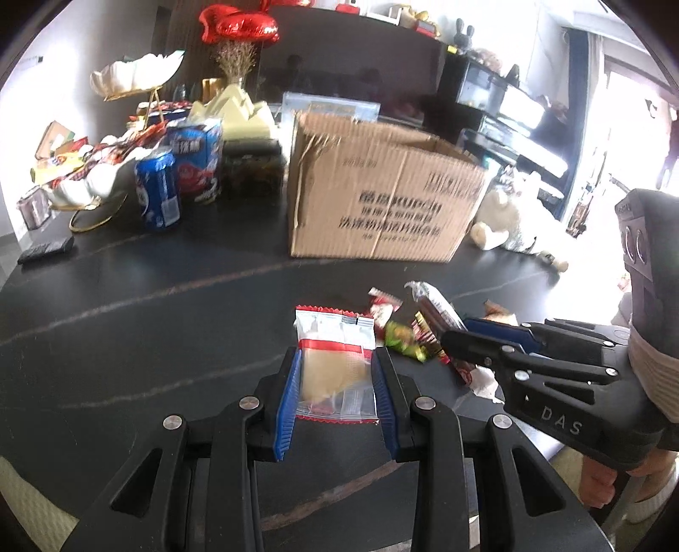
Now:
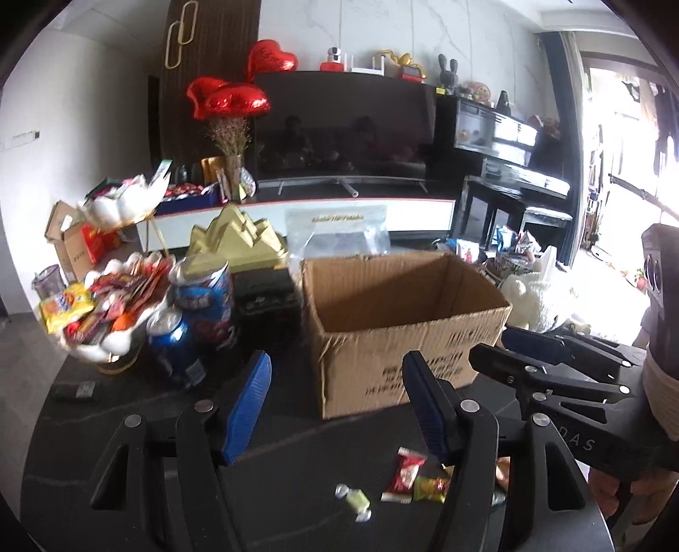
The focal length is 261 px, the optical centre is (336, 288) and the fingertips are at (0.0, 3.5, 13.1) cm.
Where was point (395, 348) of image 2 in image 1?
[375, 166]
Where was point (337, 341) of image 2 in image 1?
[320, 139]
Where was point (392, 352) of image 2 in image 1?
[371, 171]
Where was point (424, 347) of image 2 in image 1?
[403, 176]
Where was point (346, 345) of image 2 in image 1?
[328, 147]
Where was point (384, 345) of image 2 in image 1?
[364, 157]
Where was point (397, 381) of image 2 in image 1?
[373, 218]
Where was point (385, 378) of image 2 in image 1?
[361, 208]
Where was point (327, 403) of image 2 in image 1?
[298, 230]
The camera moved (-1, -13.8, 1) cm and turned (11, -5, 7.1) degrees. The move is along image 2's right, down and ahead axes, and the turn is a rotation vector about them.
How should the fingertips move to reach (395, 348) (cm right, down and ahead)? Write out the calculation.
In image 1: (375, 166)
Lens distortion: too large to triangulate
Depth ≈ 24.1 cm
Right of the camera ≈ 5.7 cm
Down from the camera ≈ 5.7 cm
Offset = (right, down, depth) - fingertips = (5.7, 5.7, 24.1) - (0.0, 3.5, 13.1) = (5.7, 2.2, 11.0) cm
If I closed now, would that point be between the fingertips? no
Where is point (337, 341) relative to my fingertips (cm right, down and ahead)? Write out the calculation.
In image 1: (320, 139)
Lens distortion: too large to triangulate
Depth ≈ 22.1 cm
Right of the camera = (x - centre x) · depth / focal length = (337 - 336) · 22.1 / 261 = 0.1 cm
Down from the camera = (y - centre y) · depth / focal length = (341 - 288) · 22.1 / 261 = 4.5 cm
Offset = (right, down, depth) - fingertips = (0.1, 4.5, 22.1) - (0.0, 3.5, 13.1) = (0.1, 1.0, 9.0) cm
If I closed now, would that point be between the fingertips? no
